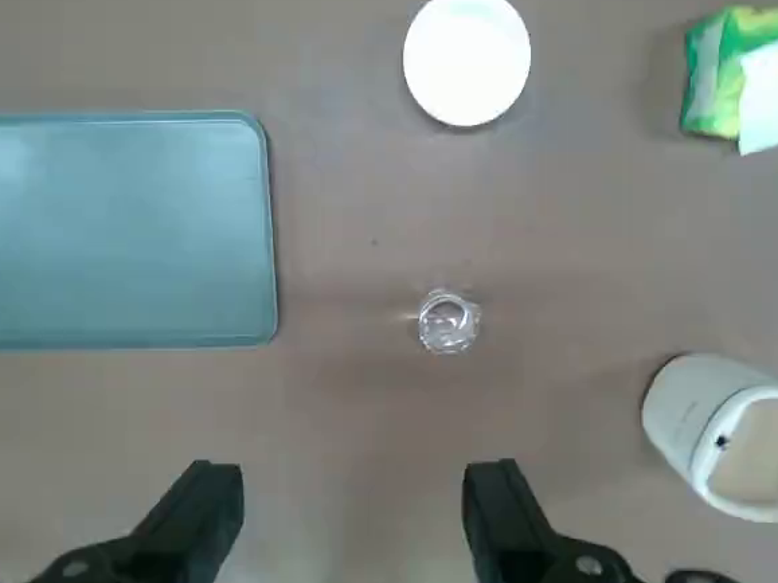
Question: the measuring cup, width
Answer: 6.9 centimetres

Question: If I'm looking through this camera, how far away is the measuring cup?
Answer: 58.8 centimetres

